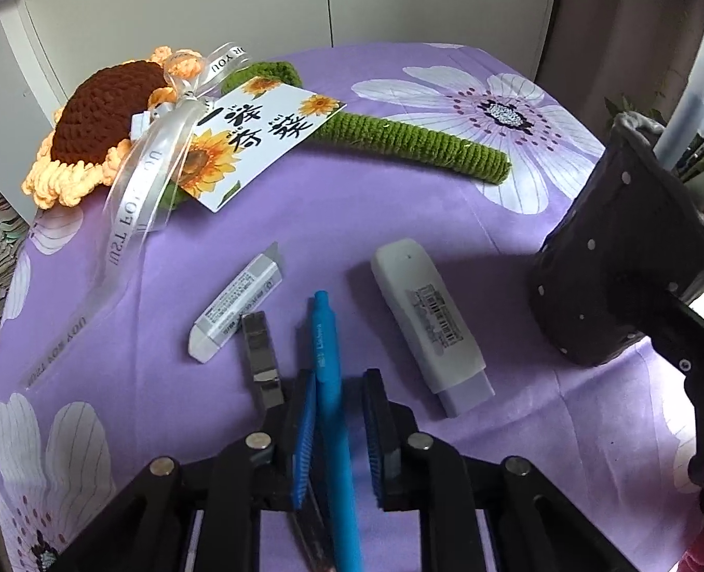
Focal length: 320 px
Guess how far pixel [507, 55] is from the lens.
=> Measured from the camera, pixel [507, 55] is 54.7 centimetres away.
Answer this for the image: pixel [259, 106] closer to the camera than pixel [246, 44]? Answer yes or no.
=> Yes
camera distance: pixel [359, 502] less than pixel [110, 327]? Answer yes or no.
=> Yes
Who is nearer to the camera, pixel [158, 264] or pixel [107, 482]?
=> Of pixel [158, 264] and pixel [107, 482], the one in front from the camera's view is pixel [107, 482].
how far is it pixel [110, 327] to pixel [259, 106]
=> A straight line from pixel [110, 327] to pixel [259, 106] would be 16.5 centimetres long.
